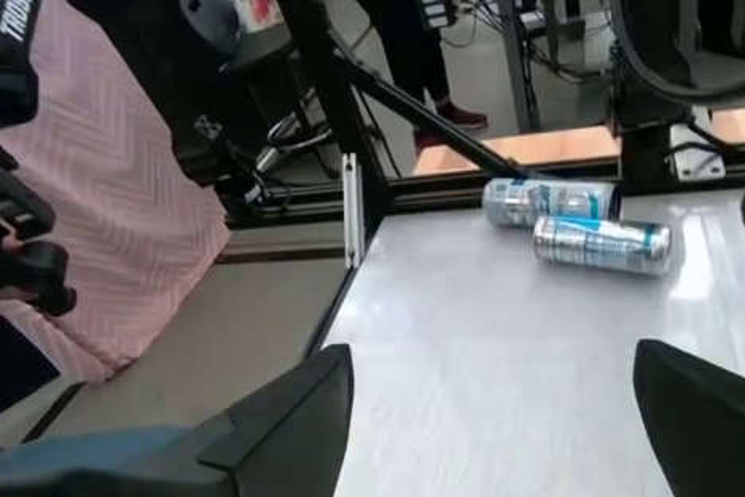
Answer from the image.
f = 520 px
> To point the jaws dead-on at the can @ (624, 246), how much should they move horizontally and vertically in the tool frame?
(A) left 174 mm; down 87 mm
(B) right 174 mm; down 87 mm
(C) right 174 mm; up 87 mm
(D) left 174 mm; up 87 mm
B
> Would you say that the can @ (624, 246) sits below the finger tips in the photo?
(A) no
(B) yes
A
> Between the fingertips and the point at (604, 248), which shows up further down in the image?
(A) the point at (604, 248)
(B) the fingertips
B
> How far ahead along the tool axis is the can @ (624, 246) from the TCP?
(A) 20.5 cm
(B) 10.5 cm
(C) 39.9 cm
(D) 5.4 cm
C
